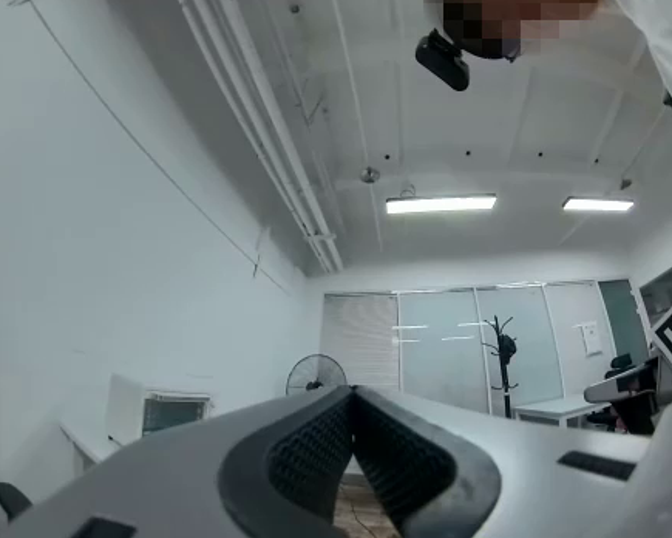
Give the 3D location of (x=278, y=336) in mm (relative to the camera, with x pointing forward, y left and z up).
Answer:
(2510, 639, -745)

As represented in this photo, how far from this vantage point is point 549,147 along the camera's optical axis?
7.146 ft

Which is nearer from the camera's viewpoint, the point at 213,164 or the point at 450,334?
the point at 213,164

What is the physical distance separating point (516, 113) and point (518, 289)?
7.506 ft

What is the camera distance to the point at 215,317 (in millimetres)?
1613

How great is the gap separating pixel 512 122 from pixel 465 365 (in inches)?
118.35

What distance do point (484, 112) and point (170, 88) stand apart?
2.96 meters

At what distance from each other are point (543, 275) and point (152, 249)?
14.271 feet

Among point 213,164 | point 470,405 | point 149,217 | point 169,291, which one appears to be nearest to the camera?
point 149,217

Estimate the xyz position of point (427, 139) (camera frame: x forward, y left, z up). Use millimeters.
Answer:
(2496, -1079, 1565)

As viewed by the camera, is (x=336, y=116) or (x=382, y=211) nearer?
(x=336, y=116)

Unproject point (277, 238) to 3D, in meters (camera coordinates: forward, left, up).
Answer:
(2.699, 0.689, 0.355)

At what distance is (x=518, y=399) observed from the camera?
7.038 ft

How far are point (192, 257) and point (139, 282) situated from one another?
429mm

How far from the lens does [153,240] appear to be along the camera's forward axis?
115.5cm

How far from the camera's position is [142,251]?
3.549 ft

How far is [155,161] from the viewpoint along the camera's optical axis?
3.737 ft

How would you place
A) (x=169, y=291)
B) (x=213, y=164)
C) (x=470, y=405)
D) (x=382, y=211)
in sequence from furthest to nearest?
(x=382, y=211) → (x=470, y=405) → (x=213, y=164) → (x=169, y=291)

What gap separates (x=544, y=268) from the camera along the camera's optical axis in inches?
108.10

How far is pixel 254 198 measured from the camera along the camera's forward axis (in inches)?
88.58

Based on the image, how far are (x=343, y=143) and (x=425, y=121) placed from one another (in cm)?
100.3

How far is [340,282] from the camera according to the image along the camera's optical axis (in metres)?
3.38
